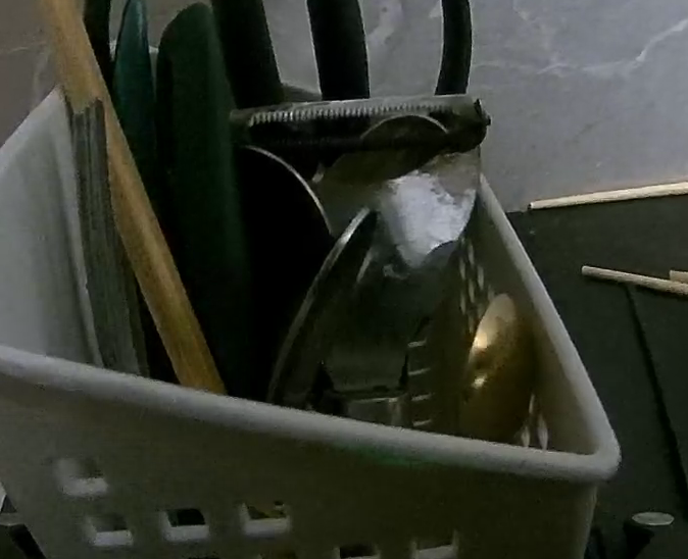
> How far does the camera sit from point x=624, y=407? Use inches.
The camera is 11.4 inches from point x=624, y=407.
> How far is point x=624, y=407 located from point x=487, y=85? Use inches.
Looks like 7.4 inches.
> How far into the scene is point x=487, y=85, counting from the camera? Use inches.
Estimated at 15.5 inches.
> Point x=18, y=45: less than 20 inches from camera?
yes
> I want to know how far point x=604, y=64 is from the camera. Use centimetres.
It's about 39.0 centimetres away.
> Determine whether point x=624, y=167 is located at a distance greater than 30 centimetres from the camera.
yes
